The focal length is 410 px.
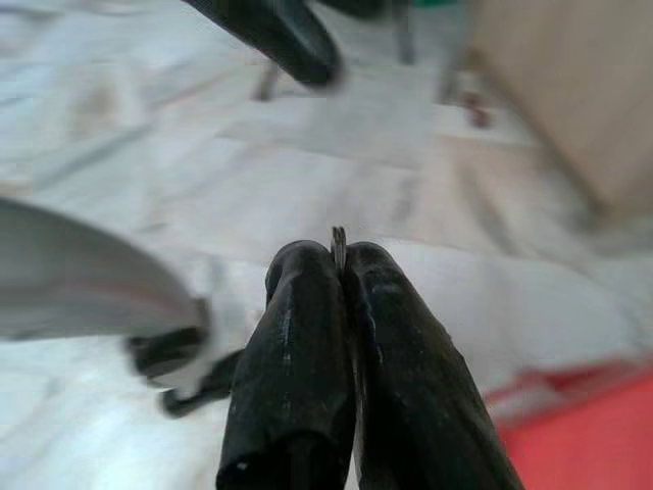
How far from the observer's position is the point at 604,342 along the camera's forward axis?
0.812 m

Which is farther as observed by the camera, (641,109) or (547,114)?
(547,114)

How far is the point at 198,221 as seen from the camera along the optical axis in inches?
37.10

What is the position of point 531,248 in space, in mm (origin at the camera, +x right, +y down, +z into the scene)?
(450, 18, 884)

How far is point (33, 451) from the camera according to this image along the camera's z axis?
2.427ft

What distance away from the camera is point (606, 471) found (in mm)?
299

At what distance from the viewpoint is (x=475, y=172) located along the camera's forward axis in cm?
97.1

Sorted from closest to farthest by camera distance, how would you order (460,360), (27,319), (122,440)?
(460,360) < (27,319) < (122,440)

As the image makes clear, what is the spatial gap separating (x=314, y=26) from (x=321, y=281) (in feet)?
0.390

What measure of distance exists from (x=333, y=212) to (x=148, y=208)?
436 millimetres

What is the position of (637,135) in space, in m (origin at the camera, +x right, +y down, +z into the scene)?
(0.602, -0.202, 0.778)

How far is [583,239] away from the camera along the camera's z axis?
0.891 meters

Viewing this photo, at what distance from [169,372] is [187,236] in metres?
0.509

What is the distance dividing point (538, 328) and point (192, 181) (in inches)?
33.05

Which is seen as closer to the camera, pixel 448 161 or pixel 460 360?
pixel 460 360

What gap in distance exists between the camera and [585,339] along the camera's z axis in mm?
815

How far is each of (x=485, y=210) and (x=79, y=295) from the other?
836mm

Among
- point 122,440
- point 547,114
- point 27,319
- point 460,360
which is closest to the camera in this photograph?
point 460,360

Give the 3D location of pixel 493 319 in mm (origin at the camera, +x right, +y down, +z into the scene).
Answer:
(344, 160, 829)

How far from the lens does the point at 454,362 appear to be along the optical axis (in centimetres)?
6.2

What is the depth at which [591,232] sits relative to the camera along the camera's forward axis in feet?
2.911

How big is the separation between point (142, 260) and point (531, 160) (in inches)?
36.52

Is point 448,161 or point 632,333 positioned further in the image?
point 448,161
